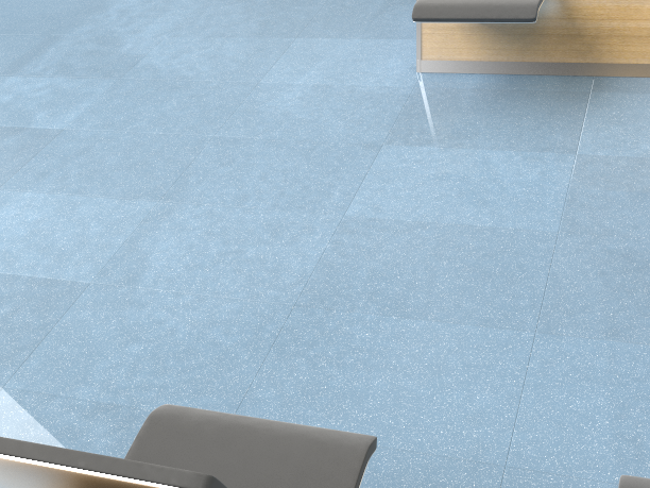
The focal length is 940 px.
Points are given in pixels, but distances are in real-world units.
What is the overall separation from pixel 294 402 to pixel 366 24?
258 centimetres

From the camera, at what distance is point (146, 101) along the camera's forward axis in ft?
14.1

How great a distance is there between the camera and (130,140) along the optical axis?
3990 mm

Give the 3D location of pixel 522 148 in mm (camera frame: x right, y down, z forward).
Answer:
(737, -357, 3489)

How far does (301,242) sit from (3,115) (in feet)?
6.35

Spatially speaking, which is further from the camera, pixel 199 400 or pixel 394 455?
pixel 199 400

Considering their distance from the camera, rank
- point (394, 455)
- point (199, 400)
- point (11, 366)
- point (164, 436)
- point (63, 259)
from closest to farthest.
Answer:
1. point (164, 436)
2. point (394, 455)
3. point (199, 400)
4. point (11, 366)
5. point (63, 259)

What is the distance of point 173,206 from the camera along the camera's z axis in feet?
11.5

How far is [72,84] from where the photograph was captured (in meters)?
4.56

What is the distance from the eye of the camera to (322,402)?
2576mm

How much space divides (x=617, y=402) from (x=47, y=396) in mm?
1582

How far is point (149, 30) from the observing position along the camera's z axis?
5015 mm

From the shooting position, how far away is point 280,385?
105 inches

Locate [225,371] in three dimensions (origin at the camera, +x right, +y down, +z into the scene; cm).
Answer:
(-28, 36, 273)

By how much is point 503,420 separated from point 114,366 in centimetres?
115

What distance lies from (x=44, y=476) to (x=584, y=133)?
8.71ft

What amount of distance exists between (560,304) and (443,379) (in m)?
0.45

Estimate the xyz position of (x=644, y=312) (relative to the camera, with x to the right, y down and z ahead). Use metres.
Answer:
(0.91, 0.19, 2.68)

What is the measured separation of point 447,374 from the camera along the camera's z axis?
102 inches

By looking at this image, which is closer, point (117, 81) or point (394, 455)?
point (394, 455)

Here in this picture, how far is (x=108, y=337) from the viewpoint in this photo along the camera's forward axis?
294 cm

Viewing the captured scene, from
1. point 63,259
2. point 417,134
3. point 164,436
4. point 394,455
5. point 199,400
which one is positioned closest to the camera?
point 164,436

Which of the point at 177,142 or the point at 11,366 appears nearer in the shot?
the point at 11,366
